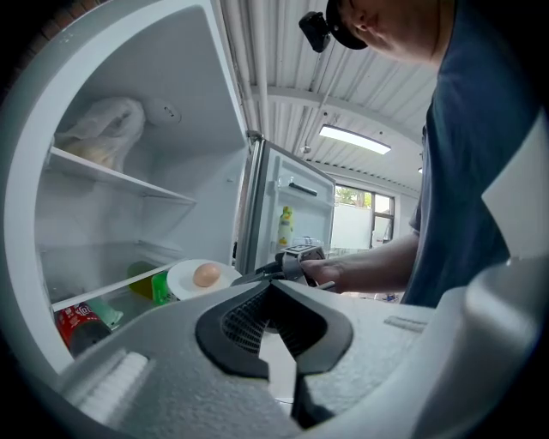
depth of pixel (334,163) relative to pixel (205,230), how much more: 231 centimeters
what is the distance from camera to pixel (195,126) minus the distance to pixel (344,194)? -266 centimeters
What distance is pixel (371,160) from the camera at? 226 centimeters
